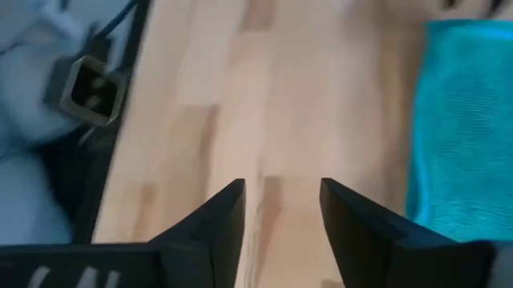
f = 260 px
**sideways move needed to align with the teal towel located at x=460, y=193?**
12 cm right, approximately.

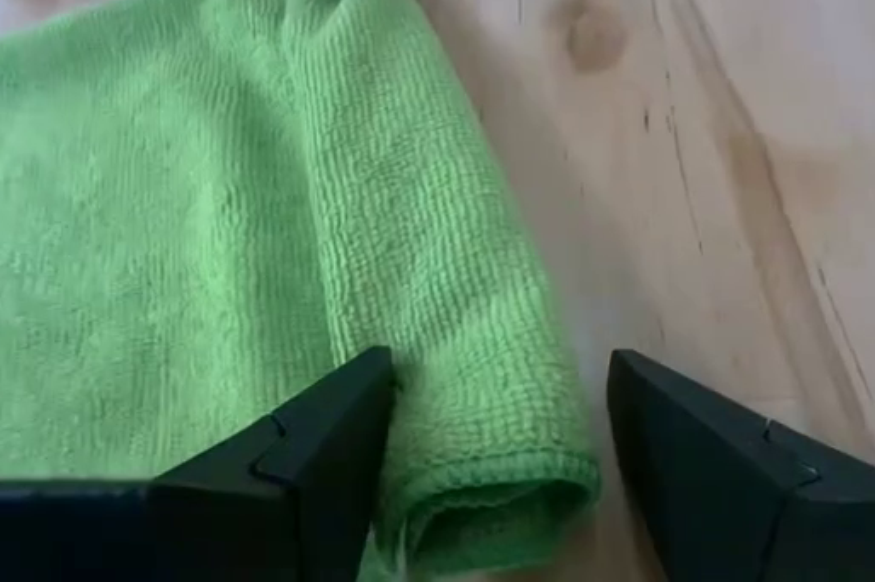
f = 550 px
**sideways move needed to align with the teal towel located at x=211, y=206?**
8 cm left, approximately.

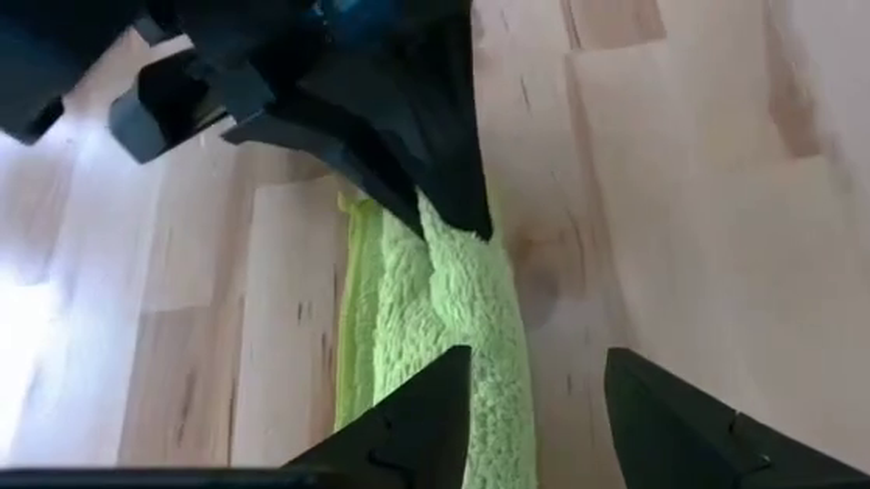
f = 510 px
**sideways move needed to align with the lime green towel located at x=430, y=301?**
3 cm left, approximately.

